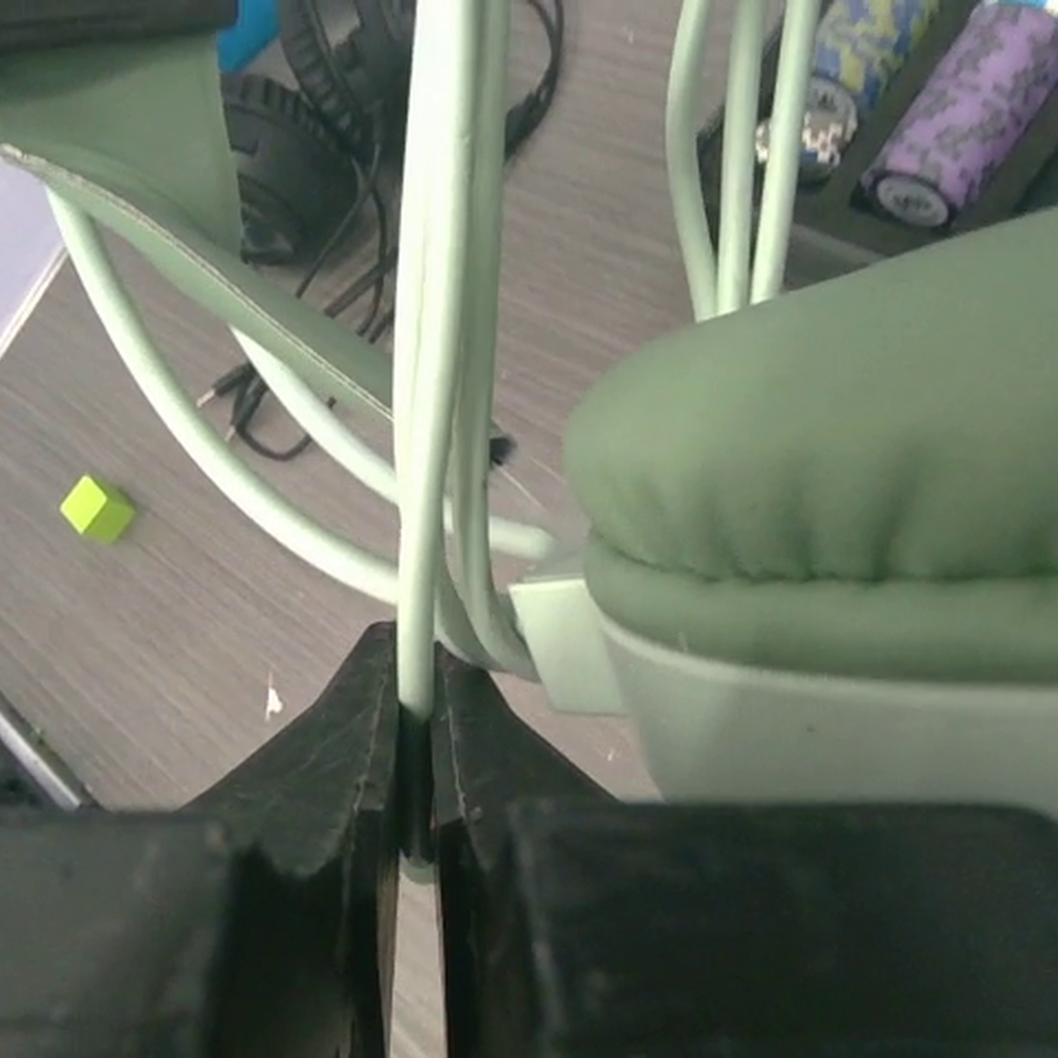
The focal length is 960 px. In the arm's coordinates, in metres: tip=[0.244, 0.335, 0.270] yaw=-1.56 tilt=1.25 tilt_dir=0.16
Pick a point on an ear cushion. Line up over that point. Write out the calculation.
Ear cushion: at (298, 177)
Spot straight below the gripper: (703, 790)
Error right in the picture ≈ -0.148 m
Error up in the picture ≈ 0.285 m
Picture right, in the arm's axes = (cos(yaw), sin(yaw)) = (cos(-1.56), sin(-1.56)) = (0.011, -1.000)
Picture up, in the arm's axes = (-sin(yaw), cos(yaw)) = (1.000, 0.011)
Move = error right · picture right + error up · picture up = -0.148 · (0.011, -1.000) + 0.285 · (1.000, 0.011) = (0.283, 0.151) m
Goal = tip + move = (0.244, 0.335) + (0.283, 0.151) = (0.527, 0.486) m
Length of the move = √(0.283² + 0.151²) = 0.321 m
Lined up already (within 0.02 m)? 0.321 ≥ 0.02, so no
